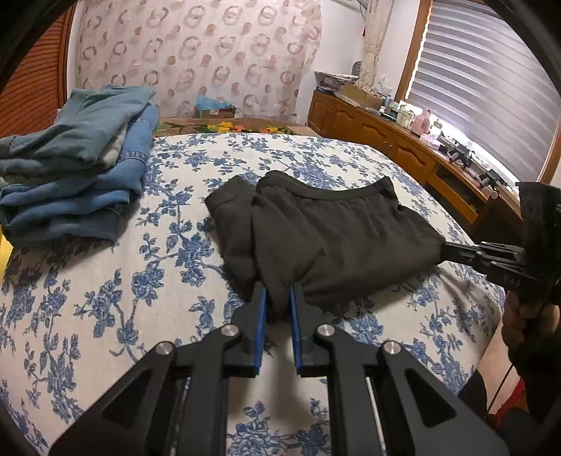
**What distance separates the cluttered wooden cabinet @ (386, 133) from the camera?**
That's 1.305 m.

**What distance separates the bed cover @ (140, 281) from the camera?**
That's 0.134 m.

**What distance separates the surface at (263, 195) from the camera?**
That's 0.185 m.

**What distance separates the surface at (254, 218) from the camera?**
That's 0.163 m.

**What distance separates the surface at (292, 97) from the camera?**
That's 1.884 m.

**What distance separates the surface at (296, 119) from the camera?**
That's 2.096 m.

